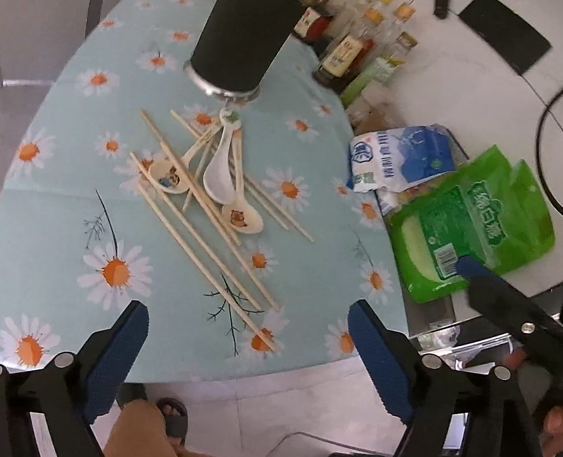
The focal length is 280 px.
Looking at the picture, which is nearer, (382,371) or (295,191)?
(382,371)

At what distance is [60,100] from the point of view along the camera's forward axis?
21.4 cm

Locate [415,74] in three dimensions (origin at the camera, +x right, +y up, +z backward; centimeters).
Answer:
(25.7, 28.3, -42.0)

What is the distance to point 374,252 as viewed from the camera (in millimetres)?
357

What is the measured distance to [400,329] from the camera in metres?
0.323

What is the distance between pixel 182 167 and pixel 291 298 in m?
0.162

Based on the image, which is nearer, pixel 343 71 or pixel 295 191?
pixel 295 191

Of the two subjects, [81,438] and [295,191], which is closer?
[81,438]

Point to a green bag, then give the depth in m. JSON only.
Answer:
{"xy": [471, 226], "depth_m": 0.298}

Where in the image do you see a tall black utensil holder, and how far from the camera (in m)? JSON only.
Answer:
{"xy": [246, 36], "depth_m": 0.270}

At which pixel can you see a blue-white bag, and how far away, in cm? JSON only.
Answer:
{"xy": [399, 158], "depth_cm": 38.7}

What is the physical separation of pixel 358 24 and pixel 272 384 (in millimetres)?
1260

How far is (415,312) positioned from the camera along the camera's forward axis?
35.5 centimetres

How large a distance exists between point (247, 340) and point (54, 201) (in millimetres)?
207

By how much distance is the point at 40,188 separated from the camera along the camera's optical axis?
6.88 inches

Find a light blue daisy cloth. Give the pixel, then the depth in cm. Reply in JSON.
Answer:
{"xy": [69, 244], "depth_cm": 17.5}

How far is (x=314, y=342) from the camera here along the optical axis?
0.254m

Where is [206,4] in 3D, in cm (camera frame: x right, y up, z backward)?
(-16.0, 53.1, -48.4)

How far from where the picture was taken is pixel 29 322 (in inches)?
5.21

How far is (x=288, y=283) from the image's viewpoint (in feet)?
0.878

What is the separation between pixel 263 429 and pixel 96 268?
1135mm
